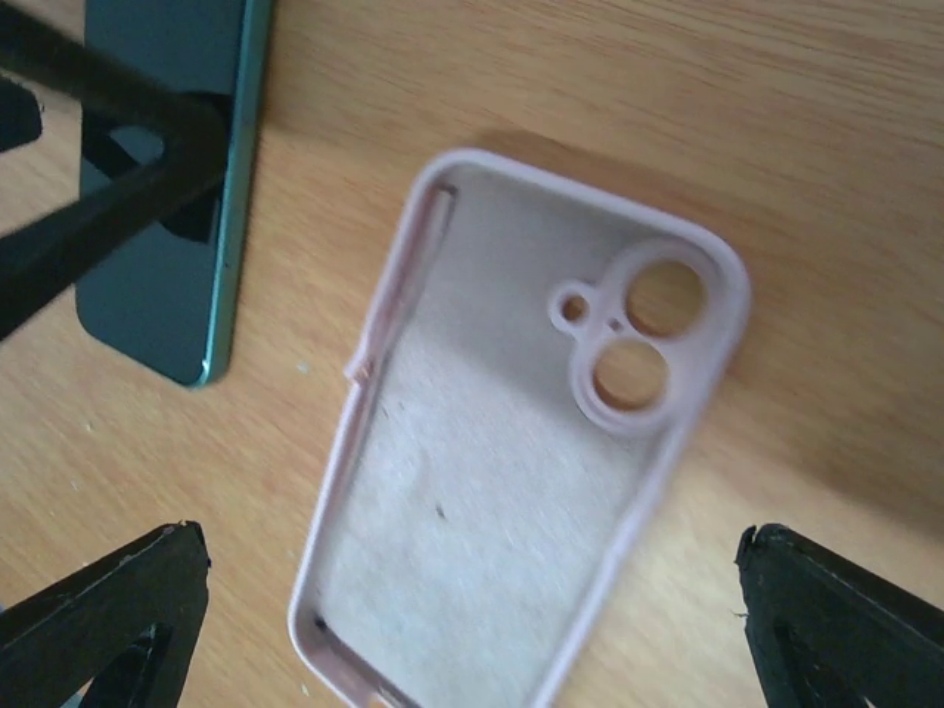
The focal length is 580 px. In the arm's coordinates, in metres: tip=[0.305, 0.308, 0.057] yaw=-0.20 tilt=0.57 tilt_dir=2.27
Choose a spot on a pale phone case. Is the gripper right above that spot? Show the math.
Pale phone case: pixel (490, 494)
Where the gripper would land: (560, 475)
Gap right in the image ≈ -0.019 m
Gap up in the image ≈ -0.008 m
Image right, in the arm's axes = (cos(yaw), sin(yaw)) = (cos(-0.20), sin(-0.20)) = (0.980, -0.199)
Image up, in the arm's axes = (-sin(yaw), cos(yaw)) = (0.199, 0.980)
Move = gap right × image right + gap up × image up = -0.019 × (0.980, -0.199) + (-0.008) × (0.199, 0.980) = (-0.020, -0.004) m
Target = tip + move = (0.305, 0.308) + (-0.020, -0.004) = (0.285, 0.304) m
Length of the move = √((-0.020)² + (-0.004)²) = 0.02040 m
Lined up (within 0.02 m)? 0.02040 ≥ 0.02, so no
